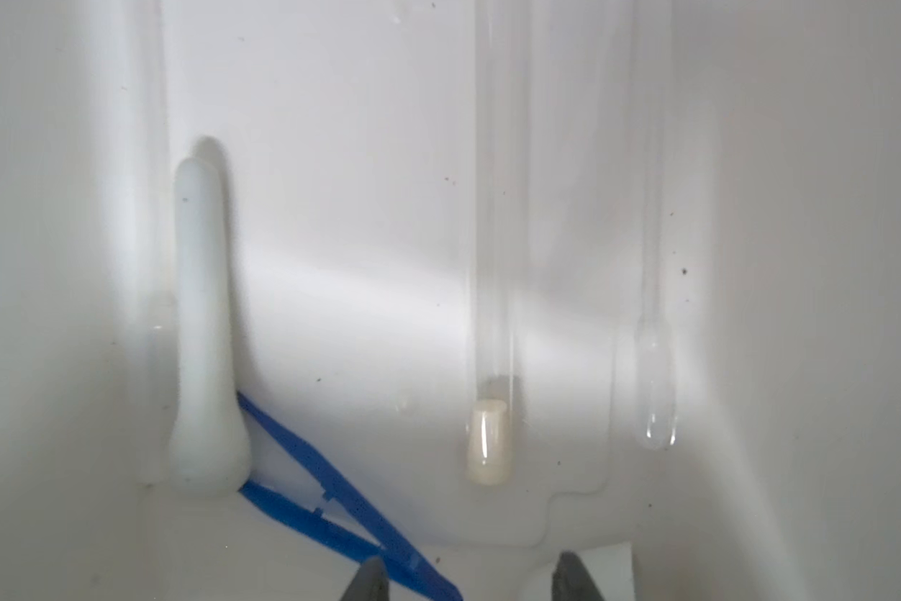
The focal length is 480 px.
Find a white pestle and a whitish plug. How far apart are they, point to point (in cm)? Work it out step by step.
White pestle: at (199, 348), depth ~ 16.6 cm
Whitish plug: at (491, 445), depth ~ 16.9 cm
Difference in the image plane ~ 10.5 cm
Depth difference = 16.9 - 16.6 = 0.3 cm
Straight-line distance = sqrt(difference in the image plane**2 + depth difference**2) = sqrt(10.5**2 + 0.3**2) = 10.5 cm
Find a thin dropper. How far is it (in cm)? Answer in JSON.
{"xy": [653, 376], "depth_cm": 16.2}
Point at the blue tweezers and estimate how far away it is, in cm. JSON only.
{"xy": [409, 566], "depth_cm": 17.6}
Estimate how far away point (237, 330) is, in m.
0.165
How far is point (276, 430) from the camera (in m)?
0.172
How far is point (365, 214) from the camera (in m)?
0.156
